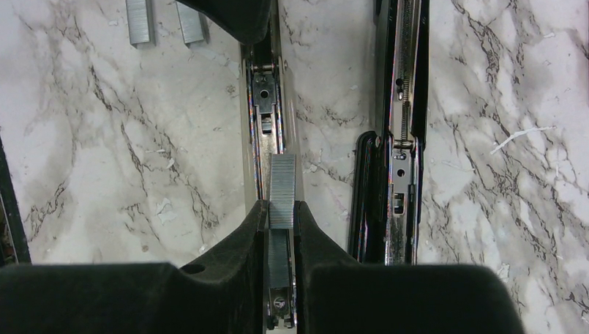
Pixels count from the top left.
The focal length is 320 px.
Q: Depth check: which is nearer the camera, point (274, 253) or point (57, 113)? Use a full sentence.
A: Between point (274, 253) and point (57, 113), the one closer to the camera is point (274, 253).
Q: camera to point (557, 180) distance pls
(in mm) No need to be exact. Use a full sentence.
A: The camera is separated from point (557, 180) by 189 millimetres.
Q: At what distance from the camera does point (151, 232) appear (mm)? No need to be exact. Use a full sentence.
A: Point (151, 232) lies at roughly 193 millimetres from the camera.
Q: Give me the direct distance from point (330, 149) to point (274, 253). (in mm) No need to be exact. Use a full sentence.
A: Point (330, 149) and point (274, 253) sit about 73 millimetres from each other.
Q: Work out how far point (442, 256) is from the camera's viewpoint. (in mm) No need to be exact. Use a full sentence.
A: The camera sees point (442, 256) at a depth of 189 millimetres.
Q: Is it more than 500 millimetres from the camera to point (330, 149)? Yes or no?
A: no
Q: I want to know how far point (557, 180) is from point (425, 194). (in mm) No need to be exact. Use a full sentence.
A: Point (557, 180) and point (425, 194) are 81 millimetres apart.
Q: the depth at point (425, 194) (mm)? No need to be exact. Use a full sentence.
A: Point (425, 194) sits 190 millimetres from the camera.
